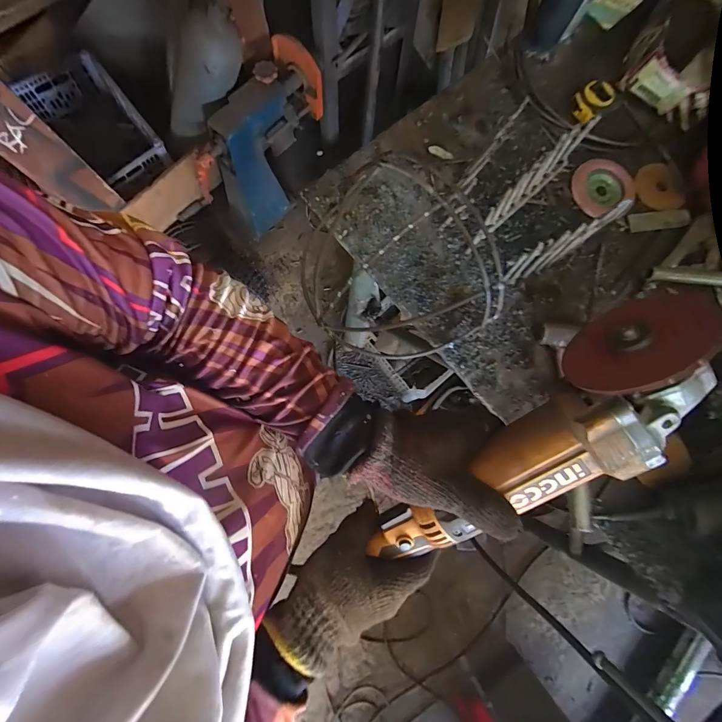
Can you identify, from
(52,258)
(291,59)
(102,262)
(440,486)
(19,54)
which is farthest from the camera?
(19,54)

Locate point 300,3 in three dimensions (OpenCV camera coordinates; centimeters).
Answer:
(-19.6, -114.6, 117.1)

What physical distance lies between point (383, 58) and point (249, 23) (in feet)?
1.633

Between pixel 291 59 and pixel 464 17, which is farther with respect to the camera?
pixel 291 59

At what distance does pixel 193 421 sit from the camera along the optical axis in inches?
11.04

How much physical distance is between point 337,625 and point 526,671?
124.5 centimetres

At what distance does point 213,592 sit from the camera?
20.4cm

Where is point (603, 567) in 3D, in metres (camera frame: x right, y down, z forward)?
(0.491, 0.417, 0.737)

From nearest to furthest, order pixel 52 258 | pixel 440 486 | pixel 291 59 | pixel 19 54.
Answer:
pixel 52 258 → pixel 440 486 → pixel 291 59 → pixel 19 54

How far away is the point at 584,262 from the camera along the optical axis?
49.8cm

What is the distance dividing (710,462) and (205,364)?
0.574m

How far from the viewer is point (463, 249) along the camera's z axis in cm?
47.9

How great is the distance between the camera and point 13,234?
0.174 metres

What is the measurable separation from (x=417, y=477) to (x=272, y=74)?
3.870ft

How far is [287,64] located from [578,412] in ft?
4.214

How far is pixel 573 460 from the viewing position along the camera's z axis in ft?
0.869

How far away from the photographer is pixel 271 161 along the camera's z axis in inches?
55.63

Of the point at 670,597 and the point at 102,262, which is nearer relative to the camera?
the point at 102,262

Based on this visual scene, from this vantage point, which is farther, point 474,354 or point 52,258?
point 474,354

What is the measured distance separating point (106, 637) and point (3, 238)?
0.605ft

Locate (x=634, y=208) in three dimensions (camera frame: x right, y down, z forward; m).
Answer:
(0.375, -0.209, 0.500)

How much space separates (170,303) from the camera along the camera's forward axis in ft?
0.863

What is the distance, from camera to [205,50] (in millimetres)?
927
